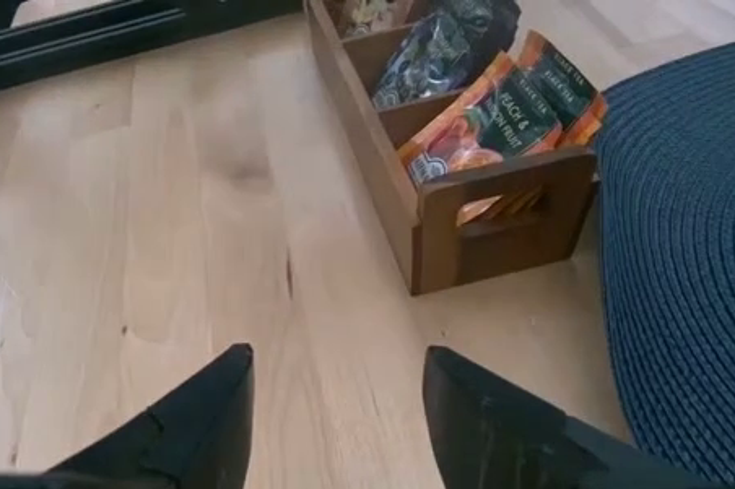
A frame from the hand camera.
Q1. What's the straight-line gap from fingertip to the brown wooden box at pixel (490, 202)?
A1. 142 millimetres

